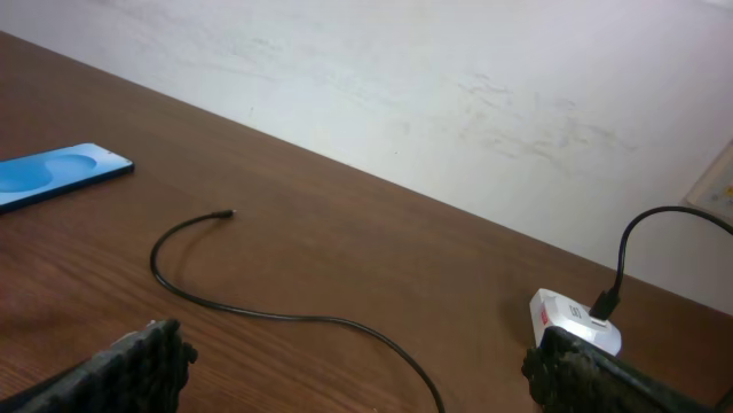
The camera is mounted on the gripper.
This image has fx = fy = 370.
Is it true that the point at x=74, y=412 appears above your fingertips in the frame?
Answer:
no
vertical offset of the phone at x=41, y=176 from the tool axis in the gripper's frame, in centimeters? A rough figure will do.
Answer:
down: 6 centimeters
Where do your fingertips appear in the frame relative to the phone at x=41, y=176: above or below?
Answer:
below
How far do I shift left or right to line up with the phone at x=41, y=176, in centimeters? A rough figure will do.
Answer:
left: 33 centimeters
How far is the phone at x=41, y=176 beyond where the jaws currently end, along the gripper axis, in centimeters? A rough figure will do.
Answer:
roughly 28 centimeters
